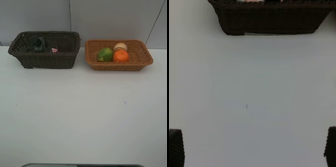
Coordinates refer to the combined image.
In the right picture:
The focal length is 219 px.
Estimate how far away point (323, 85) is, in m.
0.473
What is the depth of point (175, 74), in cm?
46.2
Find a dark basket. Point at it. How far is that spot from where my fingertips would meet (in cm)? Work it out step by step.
Where the fingertips would meet: at (254, 134), depth ≈ 12.4 cm
Dark basket: at (271, 20), depth ≈ 51.7 cm
Ahead = object depth - fingertip depth = 51.7 - 12.4 = 39.3 cm
Right of the fingertips ≈ 5.2 cm
Down from the fingertips ≈ -17.2 cm
Distance = √(ahead² + right² + down²) = √(39.3² + 5.2² + (-17.2)²) = 43.2 cm
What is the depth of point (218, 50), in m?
0.519
